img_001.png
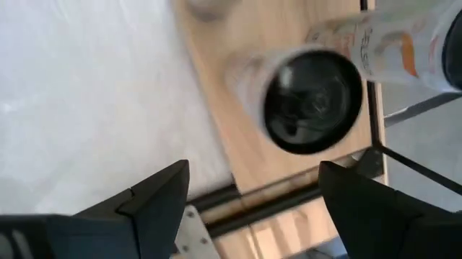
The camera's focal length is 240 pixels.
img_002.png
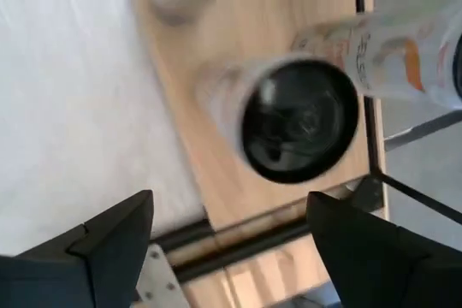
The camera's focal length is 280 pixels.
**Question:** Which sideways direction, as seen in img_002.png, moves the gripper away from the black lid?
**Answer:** left

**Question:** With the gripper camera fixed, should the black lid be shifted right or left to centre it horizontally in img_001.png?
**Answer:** left

